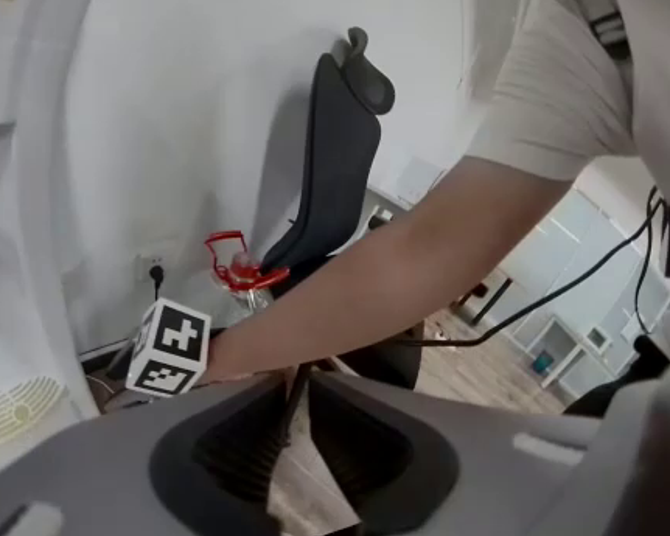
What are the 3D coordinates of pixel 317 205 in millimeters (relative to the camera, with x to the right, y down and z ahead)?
(-42, -162, 596)

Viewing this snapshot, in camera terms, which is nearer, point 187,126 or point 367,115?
point 187,126

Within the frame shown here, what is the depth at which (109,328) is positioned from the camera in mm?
438

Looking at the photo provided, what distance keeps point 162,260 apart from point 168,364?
0.42 metres

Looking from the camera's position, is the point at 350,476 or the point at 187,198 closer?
the point at 350,476

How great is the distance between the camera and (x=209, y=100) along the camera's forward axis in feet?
1.19

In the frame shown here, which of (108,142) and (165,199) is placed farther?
(165,199)

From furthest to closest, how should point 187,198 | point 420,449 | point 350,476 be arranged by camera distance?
point 187,198, point 350,476, point 420,449

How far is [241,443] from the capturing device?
0.217 ft

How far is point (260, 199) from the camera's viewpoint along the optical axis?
0.65m

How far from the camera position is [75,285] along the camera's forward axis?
0.31 metres

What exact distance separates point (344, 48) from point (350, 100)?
0.20 m

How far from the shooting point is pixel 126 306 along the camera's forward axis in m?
0.46

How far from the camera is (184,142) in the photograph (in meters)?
0.37

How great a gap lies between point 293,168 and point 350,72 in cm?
32.1

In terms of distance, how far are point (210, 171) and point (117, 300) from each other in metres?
0.40

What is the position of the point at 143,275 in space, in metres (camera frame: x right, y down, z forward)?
(-0.463, 0.022, 0.458)

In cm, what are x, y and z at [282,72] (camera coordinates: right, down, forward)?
(-10.9, -47.0, 45.1)

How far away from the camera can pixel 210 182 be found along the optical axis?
1.586ft

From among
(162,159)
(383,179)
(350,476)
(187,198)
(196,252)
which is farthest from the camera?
(383,179)

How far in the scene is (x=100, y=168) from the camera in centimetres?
26.3

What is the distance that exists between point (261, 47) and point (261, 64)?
38 mm

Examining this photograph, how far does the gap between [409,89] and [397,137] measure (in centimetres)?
25.3
